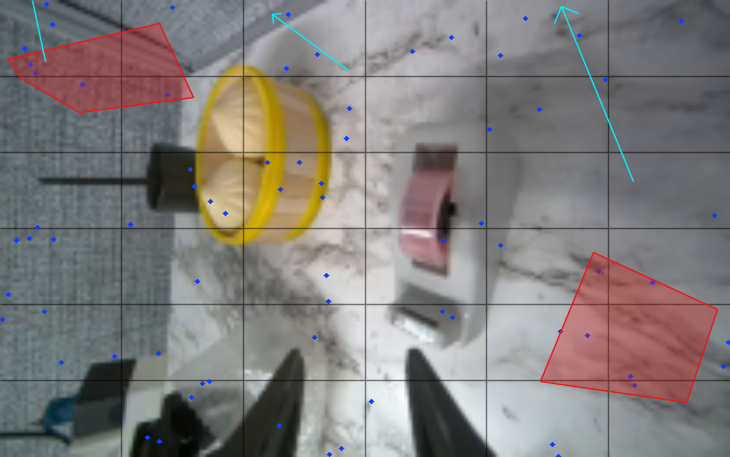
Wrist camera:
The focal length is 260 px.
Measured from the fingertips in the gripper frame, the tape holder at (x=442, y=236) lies 4.2 cm right, 2.5 cm up and 5.1 cm forward.
